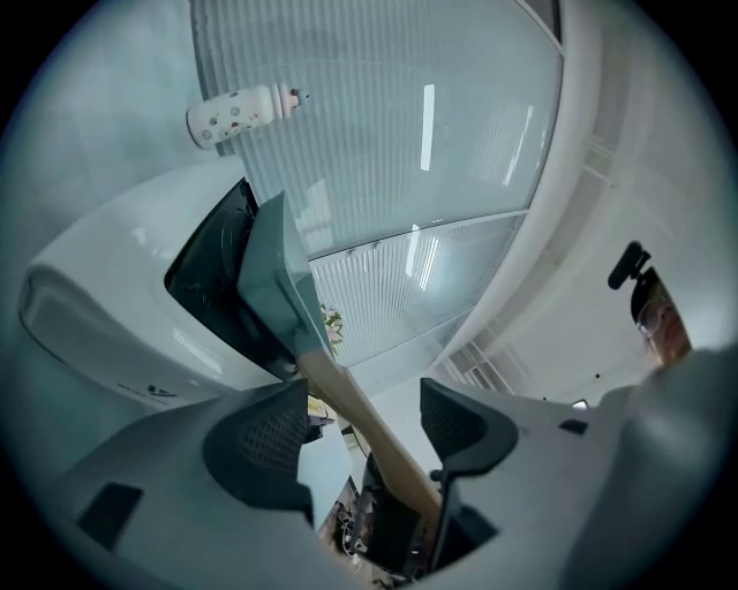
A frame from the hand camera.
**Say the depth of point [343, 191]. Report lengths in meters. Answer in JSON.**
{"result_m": 0.46}

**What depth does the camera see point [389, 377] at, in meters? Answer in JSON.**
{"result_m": 2.35}

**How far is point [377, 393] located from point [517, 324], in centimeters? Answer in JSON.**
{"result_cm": 270}

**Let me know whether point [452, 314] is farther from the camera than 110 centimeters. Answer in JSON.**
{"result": true}

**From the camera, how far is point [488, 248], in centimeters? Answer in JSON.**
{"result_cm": 106}

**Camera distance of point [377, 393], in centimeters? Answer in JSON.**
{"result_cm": 301}

